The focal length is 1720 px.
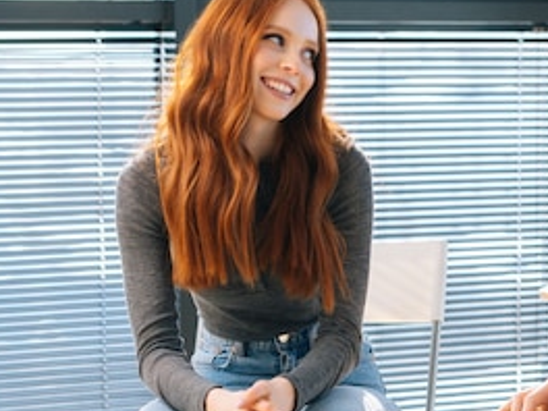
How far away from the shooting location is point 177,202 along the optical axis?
3044 mm

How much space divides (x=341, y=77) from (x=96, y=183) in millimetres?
731

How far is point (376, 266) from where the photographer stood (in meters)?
3.61

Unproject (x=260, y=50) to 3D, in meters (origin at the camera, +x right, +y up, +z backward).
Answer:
(-0.02, 0.28, -3.12)

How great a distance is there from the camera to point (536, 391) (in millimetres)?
2692

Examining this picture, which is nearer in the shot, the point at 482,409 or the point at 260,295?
the point at 260,295

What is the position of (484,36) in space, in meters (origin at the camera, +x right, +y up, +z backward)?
(0.59, 0.47, -4.78)

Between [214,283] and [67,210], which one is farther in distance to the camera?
[67,210]

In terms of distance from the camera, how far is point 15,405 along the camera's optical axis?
14.3ft

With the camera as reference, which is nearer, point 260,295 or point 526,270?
point 260,295

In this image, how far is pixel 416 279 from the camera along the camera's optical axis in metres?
3.60

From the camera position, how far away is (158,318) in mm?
3067

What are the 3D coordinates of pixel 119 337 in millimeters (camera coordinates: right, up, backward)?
(-395, -338, -4424)

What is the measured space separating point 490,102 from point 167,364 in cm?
206

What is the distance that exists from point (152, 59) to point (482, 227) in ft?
3.47

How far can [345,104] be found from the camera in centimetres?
465

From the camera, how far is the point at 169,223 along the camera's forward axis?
306cm

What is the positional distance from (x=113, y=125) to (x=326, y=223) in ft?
4.65

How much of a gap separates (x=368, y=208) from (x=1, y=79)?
146cm

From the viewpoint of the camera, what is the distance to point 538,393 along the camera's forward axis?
269cm

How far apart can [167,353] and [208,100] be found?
469mm
